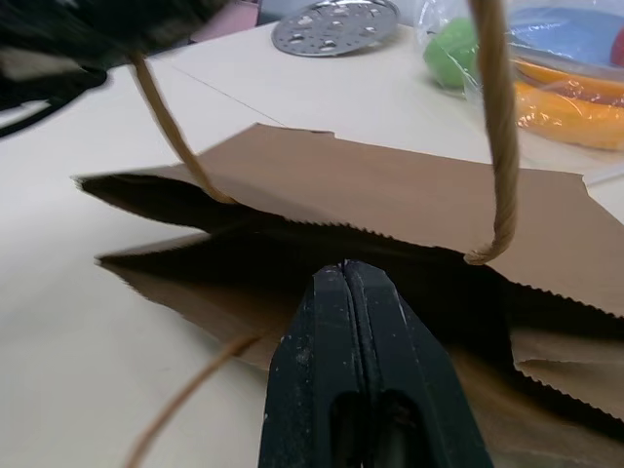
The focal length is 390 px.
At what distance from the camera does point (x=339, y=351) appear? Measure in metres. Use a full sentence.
The estimated depth of point (x=339, y=351) from the camera is 0.06 metres.
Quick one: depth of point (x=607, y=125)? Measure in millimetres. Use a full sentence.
The estimated depth of point (x=607, y=125) from the camera is 341 millimetres.
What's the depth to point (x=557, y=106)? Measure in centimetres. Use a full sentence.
In camera coordinates, point (x=557, y=106) has a depth of 35 centimetres.
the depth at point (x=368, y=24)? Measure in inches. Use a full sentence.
The camera is separated from point (x=368, y=24) by 23 inches.
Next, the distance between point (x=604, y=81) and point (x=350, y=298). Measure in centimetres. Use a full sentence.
The real-world distance between point (x=604, y=81) and point (x=350, y=298) is approximately 39 centimetres.
